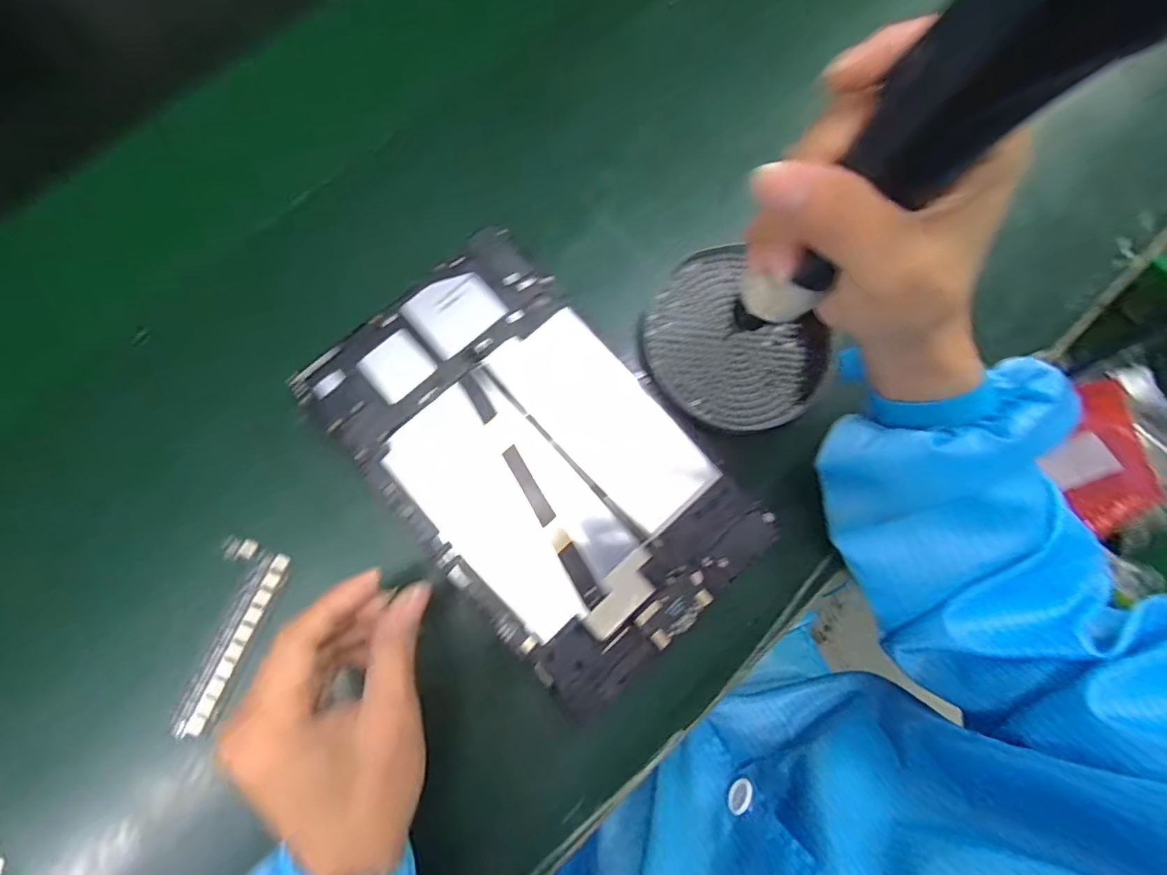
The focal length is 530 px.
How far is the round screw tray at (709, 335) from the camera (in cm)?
32.4
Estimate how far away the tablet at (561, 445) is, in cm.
29.5
